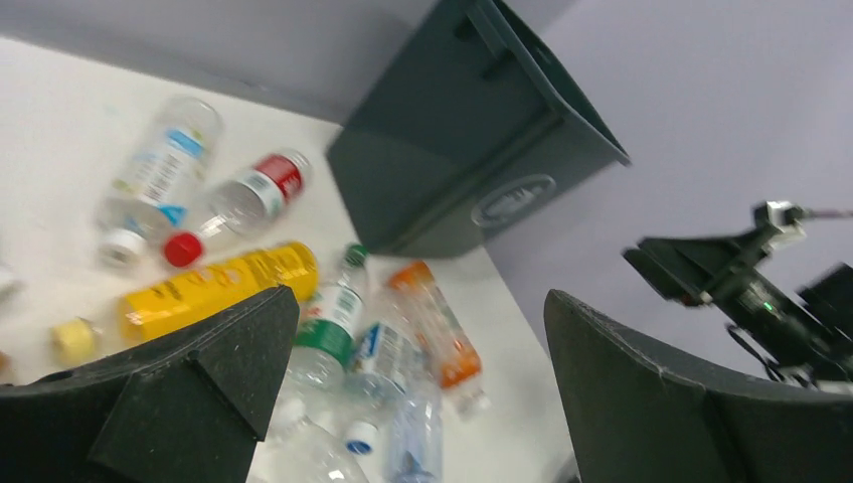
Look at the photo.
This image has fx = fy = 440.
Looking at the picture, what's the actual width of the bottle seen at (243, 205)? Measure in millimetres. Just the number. 63
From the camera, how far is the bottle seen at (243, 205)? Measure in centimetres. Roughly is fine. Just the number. 46
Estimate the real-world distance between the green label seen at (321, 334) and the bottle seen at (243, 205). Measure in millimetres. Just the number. 161
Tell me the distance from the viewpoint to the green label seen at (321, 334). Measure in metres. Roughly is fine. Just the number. 0.43
